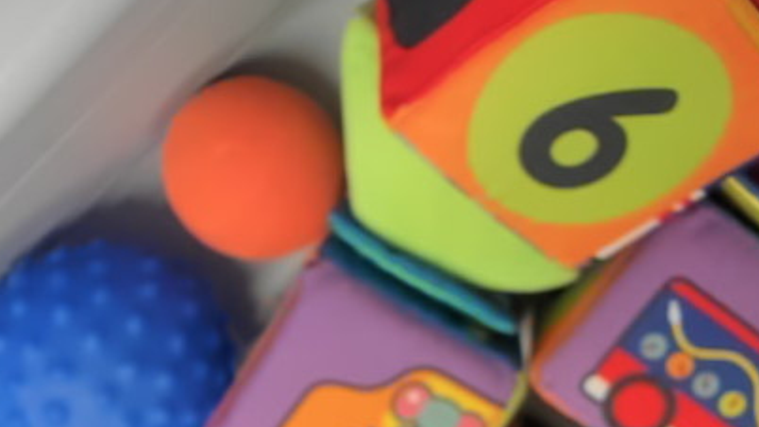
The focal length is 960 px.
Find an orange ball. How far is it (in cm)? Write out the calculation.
Location: (253, 172)
Edge pixels: (224, 253), (280, 84)
Span in the image = √((280 - 224)² + (253 - 84)²) = 178 px
True span ≈ 5.7 cm
Distance = focal length · true span / span in the image = 960 · 5.7 / 178 = 30.7 cm
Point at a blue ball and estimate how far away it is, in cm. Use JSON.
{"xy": [95, 361], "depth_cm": 29.3}
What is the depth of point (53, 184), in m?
0.30
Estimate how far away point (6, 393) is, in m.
0.29
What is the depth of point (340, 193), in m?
0.32
